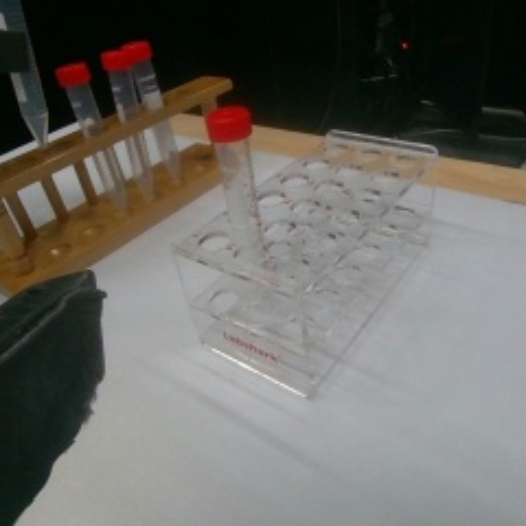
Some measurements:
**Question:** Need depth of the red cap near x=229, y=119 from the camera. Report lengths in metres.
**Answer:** 0.218 metres

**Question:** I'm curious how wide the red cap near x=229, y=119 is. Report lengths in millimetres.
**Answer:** 20 millimetres

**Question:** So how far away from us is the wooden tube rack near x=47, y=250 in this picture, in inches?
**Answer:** 14.1 inches

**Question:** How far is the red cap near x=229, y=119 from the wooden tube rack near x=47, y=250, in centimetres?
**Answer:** 21.5 centimetres

